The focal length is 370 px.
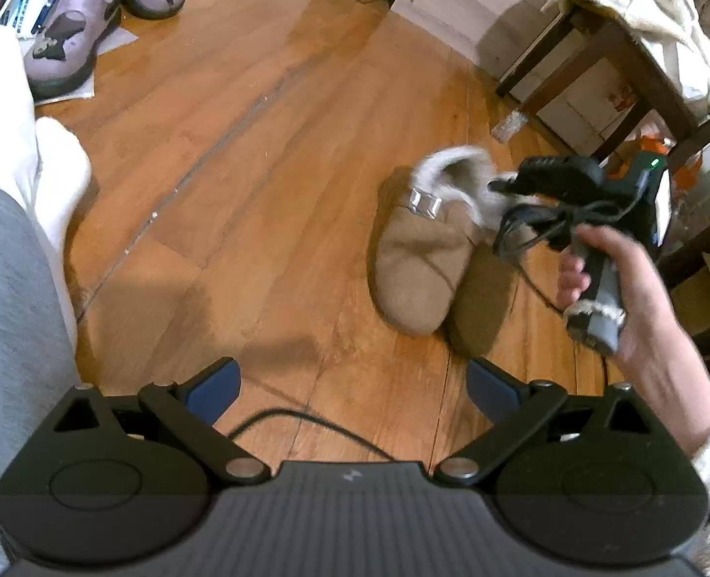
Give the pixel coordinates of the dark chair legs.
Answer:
[635, 57]

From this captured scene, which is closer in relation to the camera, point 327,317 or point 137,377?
point 137,377

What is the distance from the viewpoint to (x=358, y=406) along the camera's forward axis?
328 millimetres

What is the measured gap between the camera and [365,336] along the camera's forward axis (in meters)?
0.364

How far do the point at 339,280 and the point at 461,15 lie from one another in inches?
41.79

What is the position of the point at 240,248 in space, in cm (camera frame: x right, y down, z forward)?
(-11.1, -3.9, 34.0)

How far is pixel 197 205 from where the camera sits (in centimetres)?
33.6

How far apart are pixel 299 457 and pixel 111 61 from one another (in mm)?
556

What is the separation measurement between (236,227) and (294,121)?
0.203 m

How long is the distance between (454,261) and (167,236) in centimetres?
30.2

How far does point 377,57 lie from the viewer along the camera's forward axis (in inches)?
26.65

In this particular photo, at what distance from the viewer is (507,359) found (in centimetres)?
44.7

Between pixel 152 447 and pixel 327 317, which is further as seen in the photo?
pixel 327 317

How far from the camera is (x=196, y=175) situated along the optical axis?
0.349m

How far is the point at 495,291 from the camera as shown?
45.6cm

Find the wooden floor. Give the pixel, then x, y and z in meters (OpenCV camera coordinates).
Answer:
(248, 169), at (-0.120, -0.134, 0.385)

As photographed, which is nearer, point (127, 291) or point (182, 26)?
point (127, 291)

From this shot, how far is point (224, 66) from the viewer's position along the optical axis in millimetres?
447

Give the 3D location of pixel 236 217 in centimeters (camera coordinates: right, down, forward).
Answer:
(-12.1, -7.2, 35.3)
